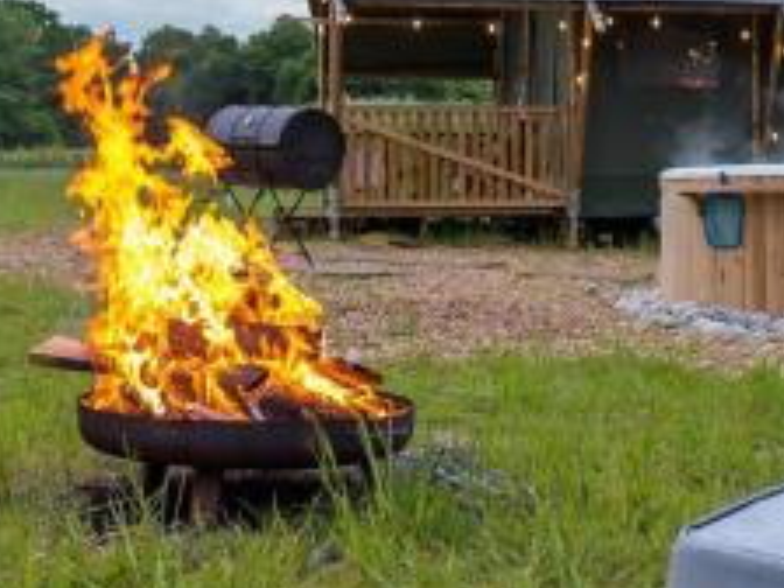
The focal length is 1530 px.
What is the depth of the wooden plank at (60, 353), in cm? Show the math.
Endpoints: (28, 350), (92, 356)
Actual size: about 17.6 cm
Size in the image = sqrt((92 - 28)^2 + (356 - 350)^2) = 64 px
Distance = focal length * actual size / size in the image = 1530 * 17.6 / 64 = 420.8 cm
